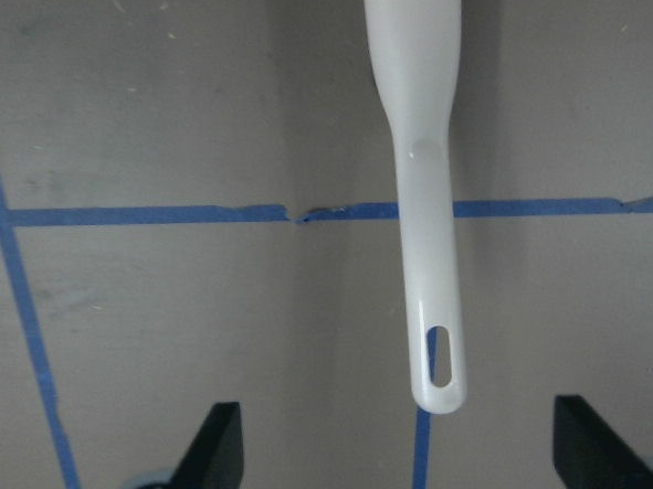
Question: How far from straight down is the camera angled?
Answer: 23 deg

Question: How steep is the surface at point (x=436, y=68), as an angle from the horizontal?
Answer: 7 deg

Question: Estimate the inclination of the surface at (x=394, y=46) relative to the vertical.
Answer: 74 deg

